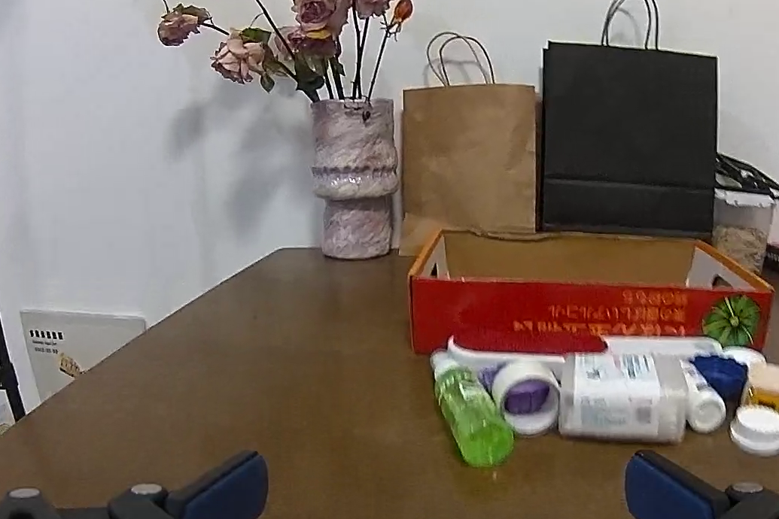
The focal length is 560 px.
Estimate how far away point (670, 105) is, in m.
0.709
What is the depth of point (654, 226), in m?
0.764
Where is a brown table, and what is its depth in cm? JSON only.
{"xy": [316, 387], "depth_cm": 43.4}
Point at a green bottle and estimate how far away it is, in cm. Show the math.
Pixel: (474, 414)
Endpoints: (444, 422), (492, 398)
Size in the image = √((492 − 444)² + (422 − 398)²) = 54 px
Real size ≈ 3.4 cm
Distance from the camera = focal length × real size / size in the image = 560 × 3.4 / 54 = 35.3 cm
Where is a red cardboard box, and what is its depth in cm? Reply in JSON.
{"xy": [591, 316], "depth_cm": 46.4}
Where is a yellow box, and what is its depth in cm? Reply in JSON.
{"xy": [771, 391], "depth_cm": 35.3}
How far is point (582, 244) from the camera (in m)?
0.670
